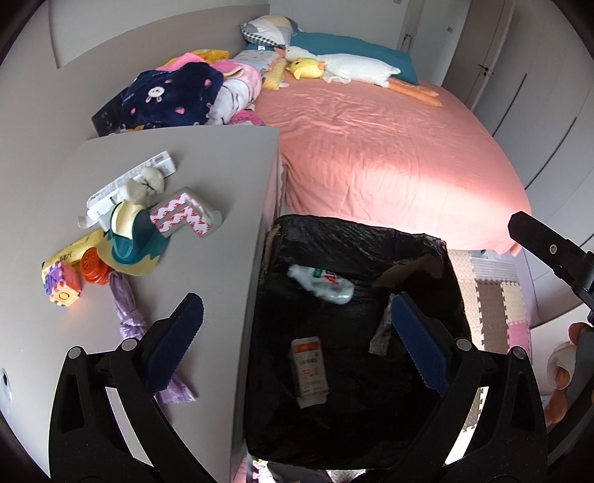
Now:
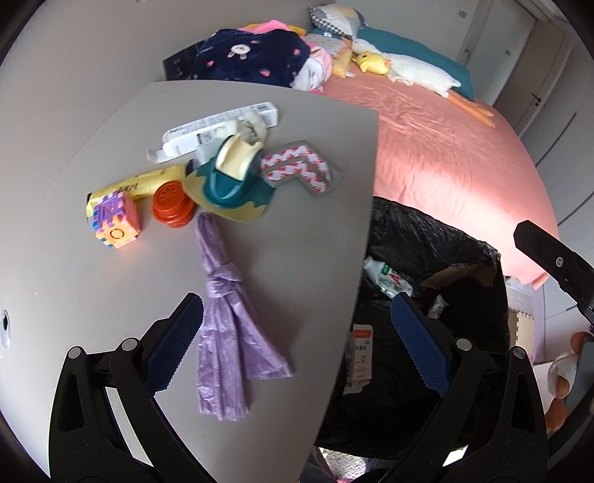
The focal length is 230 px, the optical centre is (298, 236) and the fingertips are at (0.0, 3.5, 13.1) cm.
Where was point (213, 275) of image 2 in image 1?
[123, 322]
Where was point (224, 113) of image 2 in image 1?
[129, 172]
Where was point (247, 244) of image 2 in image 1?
[151, 291]
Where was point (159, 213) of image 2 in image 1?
[86, 276]
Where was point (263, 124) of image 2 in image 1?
[159, 176]
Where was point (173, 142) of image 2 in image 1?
[93, 208]
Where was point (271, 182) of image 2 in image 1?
[163, 233]
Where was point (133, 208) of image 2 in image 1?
[72, 272]
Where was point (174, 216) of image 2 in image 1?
[97, 276]
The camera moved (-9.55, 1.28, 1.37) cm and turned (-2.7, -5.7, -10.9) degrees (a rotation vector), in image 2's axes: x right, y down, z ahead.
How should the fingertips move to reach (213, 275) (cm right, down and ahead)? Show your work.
Same point in image 1: (123, 322)
Lens distortion: too large to triangulate
Depth ≈ 16.1 cm
Right of the camera ≈ -6.3 cm
Down from the camera ≈ 2.9 cm
Offset = (right, down, depth) - fingertips = (-6.3, 2.9, 16.1) - (0.0, 3.5, 13.1) = (-6.3, -0.6, 3.0) cm
Between the fingers? no
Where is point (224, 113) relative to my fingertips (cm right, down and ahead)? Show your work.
Same point in image 1: (129, 172)
Lens distortion: too large to triangulate
Depth ≈ 25.0 cm
Right of the camera ≈ -9.4 cm
Down from the camera ≈ -15.6 cm
Offset = (right, down, depth) - fingertips = (-9.4, -15.6, 25.0) - (0.0, 3.5, 13.1) = (-9.4, -19.1, 11.9) cm
Between the fingers? no
